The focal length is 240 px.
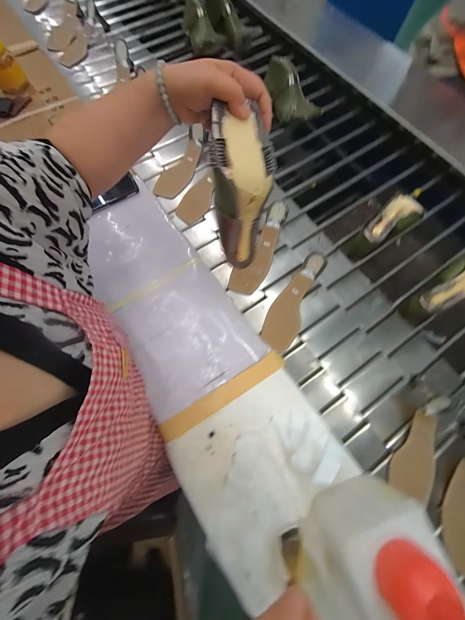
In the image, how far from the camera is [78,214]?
0.309 metres

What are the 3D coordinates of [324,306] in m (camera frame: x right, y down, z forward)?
(0.208, -0.010, 0.565)

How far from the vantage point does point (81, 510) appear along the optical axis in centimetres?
21.9

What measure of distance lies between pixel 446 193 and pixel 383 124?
0.885ft

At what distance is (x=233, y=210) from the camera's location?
34.5 centimetres

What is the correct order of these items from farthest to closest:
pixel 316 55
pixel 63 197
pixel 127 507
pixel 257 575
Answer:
pixel 316 55 → pixel 127 507 → pixel 257 575 → pixel 63 197

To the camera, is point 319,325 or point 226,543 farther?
point 319,325

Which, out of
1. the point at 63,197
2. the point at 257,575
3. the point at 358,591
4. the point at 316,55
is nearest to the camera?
the point at 63,197

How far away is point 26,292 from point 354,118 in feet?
3.169

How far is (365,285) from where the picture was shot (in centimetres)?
58.5

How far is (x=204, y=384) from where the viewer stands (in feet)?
1.426

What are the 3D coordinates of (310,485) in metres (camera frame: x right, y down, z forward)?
(0.122, 0.281, 0.401)

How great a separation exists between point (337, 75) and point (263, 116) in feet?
2.330

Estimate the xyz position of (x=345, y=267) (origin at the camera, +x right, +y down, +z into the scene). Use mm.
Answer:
(268, -104, 592)

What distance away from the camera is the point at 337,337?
0.547 meters

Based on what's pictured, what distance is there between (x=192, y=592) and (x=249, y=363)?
2.034 feet

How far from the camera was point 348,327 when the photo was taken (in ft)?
1.823

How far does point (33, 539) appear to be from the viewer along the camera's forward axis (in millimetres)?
185

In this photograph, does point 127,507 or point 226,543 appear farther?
point 127,507

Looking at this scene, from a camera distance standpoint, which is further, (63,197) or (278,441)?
(278,441)

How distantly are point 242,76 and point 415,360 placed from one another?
1.948ft

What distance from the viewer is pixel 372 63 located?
33.93 inches

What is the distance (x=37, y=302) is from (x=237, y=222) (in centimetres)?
27.1
